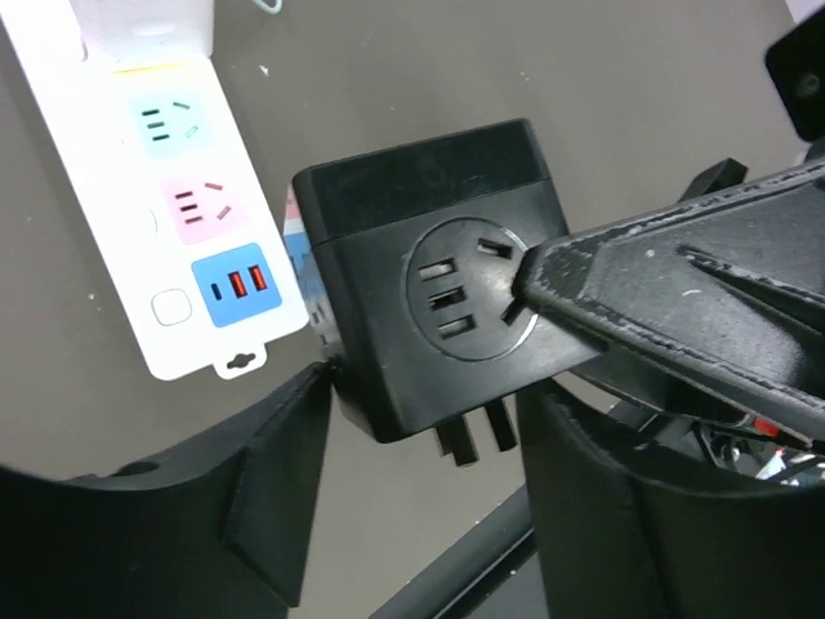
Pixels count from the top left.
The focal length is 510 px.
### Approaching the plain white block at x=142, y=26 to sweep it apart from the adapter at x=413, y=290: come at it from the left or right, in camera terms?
Right

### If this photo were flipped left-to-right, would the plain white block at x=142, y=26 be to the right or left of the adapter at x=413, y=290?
Right

